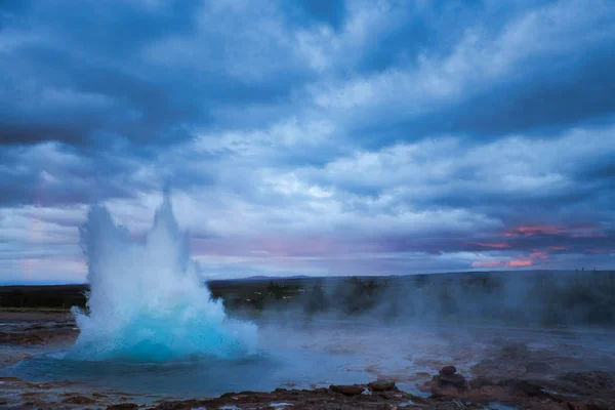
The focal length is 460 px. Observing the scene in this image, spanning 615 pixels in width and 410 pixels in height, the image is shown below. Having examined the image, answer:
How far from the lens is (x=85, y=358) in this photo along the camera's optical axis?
39.7ft

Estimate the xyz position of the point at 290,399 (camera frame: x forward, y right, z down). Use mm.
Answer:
(7461, -272, 3125)

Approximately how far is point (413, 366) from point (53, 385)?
7.95m

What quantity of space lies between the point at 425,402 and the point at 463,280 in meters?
54.0

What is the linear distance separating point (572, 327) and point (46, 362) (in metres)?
19.8

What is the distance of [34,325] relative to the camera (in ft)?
69.7

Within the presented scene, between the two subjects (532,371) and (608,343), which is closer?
(532,371)

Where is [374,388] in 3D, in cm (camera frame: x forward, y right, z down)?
(823, 119, 326)

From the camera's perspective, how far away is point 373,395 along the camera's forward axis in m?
7.77

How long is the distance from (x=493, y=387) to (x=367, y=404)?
2.68m

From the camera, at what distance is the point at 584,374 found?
899 cm

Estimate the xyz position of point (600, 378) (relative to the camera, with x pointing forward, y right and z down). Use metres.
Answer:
(8.72, 5.50, 3.27)

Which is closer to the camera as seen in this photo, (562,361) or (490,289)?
(562,361)

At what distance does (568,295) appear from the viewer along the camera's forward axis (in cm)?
2611

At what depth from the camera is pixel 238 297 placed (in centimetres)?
4466

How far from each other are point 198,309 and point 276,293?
2894 cm

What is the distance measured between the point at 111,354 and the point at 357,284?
3296 cm

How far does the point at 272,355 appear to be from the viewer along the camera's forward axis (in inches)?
520

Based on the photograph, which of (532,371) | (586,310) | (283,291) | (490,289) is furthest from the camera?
(283,291)

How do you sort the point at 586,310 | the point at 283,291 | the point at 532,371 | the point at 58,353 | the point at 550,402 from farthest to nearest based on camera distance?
the point at 283,291 → the point at 586,310 → the point at 58,353 → the point at 532,371 → the point at 550,402

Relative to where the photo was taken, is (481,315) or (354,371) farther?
(481,315)

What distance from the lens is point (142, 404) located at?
7.35 metres

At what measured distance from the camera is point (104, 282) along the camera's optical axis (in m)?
14.0
